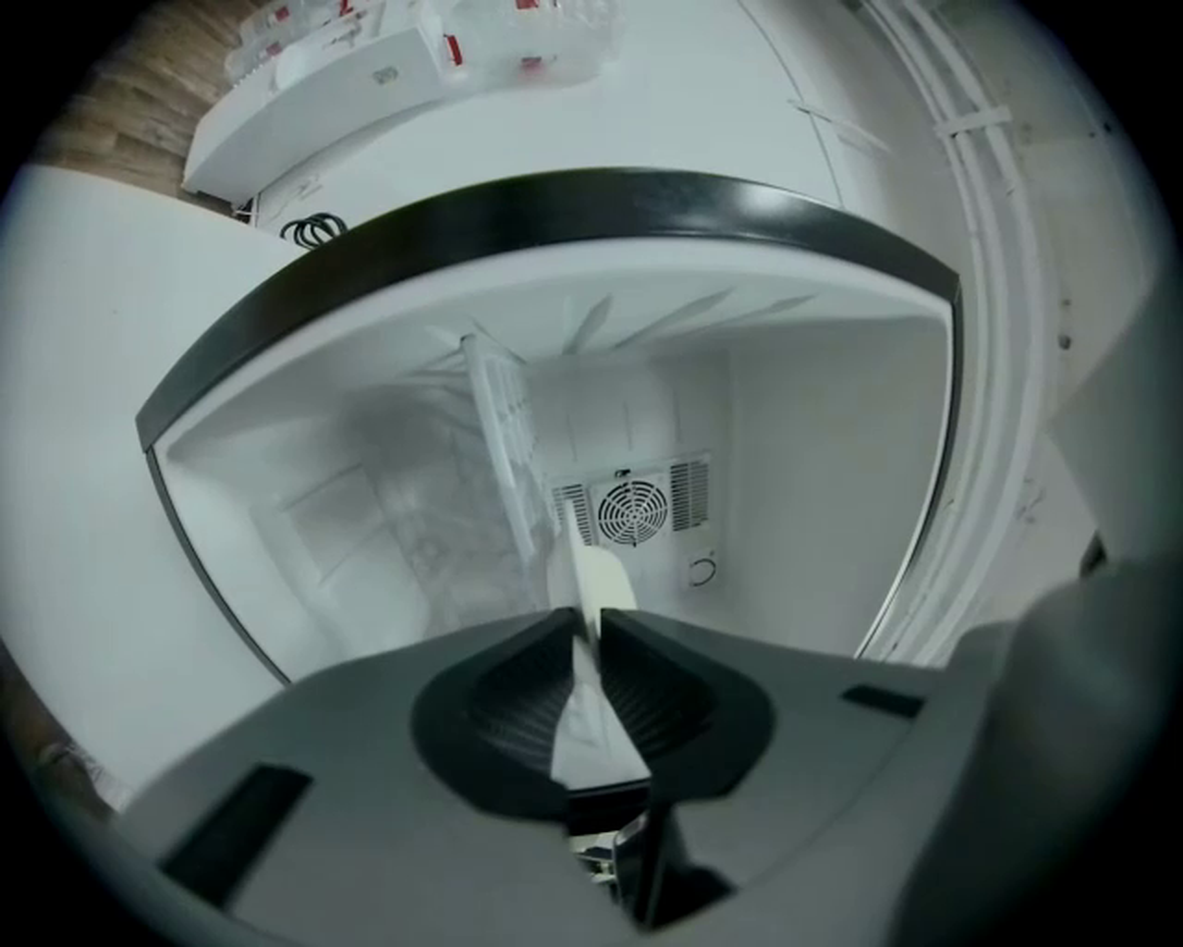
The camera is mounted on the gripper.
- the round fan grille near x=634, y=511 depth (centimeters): 30.1
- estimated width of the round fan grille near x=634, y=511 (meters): 0.079
